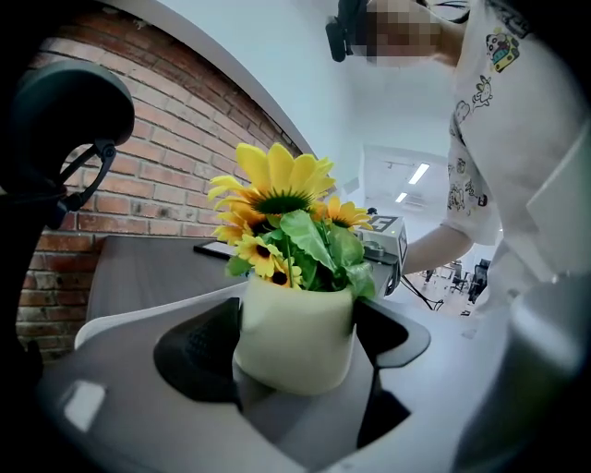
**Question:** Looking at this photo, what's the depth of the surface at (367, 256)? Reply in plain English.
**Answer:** The surface at (367, 256) has a depth from the camera of 18.4 cm.

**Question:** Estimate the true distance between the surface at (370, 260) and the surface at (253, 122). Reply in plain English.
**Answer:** The vector from the surface at (370, 260) to the surface at (253, 122) has a length of 75.2 cm.

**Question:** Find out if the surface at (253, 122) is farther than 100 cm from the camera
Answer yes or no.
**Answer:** No

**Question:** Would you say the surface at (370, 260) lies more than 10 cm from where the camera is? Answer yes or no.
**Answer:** Yes

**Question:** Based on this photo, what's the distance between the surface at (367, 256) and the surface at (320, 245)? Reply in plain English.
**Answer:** A straight line from the surface at (367, 256) to the surface at (320, 245) would be 12.4 cm long.

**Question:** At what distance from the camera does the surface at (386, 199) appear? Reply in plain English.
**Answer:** In camera coordinates, the surface at (386, 199) has a depth of 500.1 cm.

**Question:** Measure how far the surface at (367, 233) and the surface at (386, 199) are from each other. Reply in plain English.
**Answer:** The estimated distance from the surface at (386, 199) to the surface at (367, 233) is 612.9 cm.

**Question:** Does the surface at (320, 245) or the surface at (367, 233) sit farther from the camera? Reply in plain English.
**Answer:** In terms of distance to the camera, between the surface at (320, 245) and the surface at (367, 233) the larger belongs to the surface at (367, 233).

